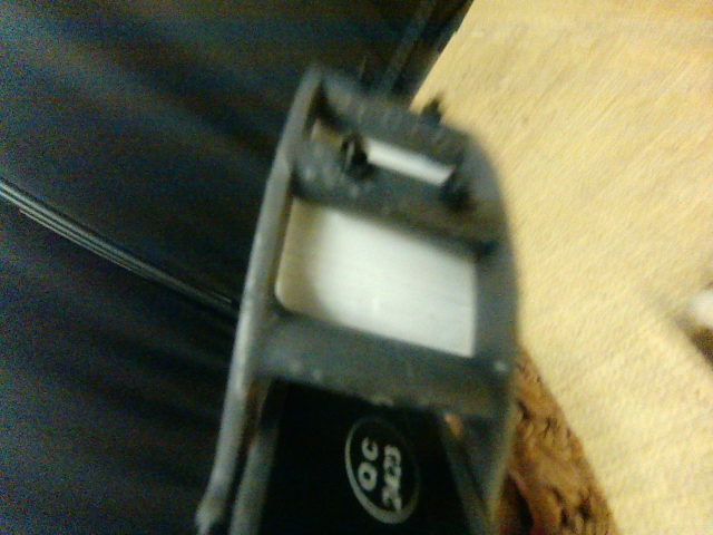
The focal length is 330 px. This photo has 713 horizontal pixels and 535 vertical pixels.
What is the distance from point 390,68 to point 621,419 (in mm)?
419

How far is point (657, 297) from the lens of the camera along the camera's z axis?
0.159m

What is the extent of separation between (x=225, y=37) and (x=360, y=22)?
0.510 feet

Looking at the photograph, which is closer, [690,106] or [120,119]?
[690,106]

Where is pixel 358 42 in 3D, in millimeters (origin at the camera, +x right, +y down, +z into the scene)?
(37, -244, 417)

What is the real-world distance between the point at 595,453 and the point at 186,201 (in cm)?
48.0

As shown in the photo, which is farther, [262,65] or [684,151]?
[262,65]

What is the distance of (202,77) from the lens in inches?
16.11

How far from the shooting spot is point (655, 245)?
168mm

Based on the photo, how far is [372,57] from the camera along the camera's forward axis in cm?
43.0

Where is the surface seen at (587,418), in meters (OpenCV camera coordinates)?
(0.125, 0.082, 0.167)

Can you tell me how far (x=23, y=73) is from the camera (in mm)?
376

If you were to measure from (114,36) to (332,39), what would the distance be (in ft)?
0.776

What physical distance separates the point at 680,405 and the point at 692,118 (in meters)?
0.140

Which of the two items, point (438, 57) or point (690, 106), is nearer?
point (690, 106)

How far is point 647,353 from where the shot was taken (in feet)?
0.508

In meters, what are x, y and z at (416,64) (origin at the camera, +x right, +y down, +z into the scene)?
(0.113, -0.233, 0.443)

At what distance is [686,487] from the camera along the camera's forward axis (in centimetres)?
12.6

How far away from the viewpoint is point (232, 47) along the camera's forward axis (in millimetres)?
398

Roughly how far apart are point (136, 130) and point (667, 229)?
0.494 meters

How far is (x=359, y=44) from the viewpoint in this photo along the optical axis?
0.418m
